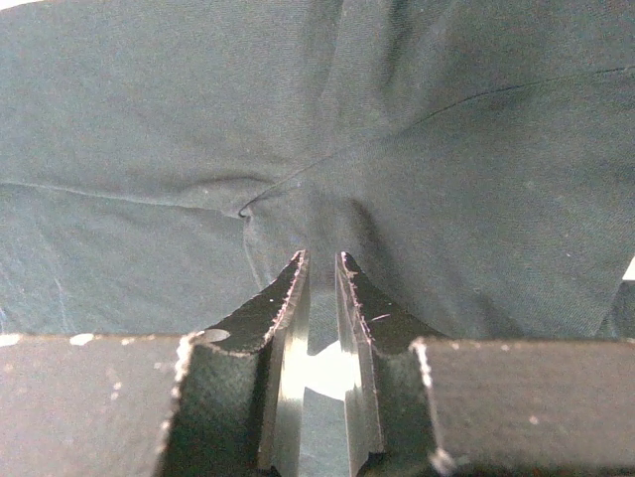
1. Tell me: pixel (499,120) or pixel (221,76), which is nearer the camera?
Between pixel (499,120) and pixel (221,76), the one that comes first in depth is pixel (499,120).
2. Tell me: pixel (476,255) or pixel (60,312), which is nearer the camera?
Between pixel (476,255) and pixel (60,312), the one that comes first in depth is pixel (476,255).
3. Tell me: pixel (541,236) or pixel (188,138), which is nearer the camera?
Between pixel (541,236) and pixel (188,138), the one that comes first in depth is pixel (541,236).
4. What depth would a depth sensor at the camera report for pixel (498,314)?
The distance from the camera to pixel (498,314) is 18.6 centimeters.
5. From pixel (221,76), how far is pixel (499,120)?
Measured point to point, pixel (221,76) and pixel (499,120) are 13.9 centimeters apart.
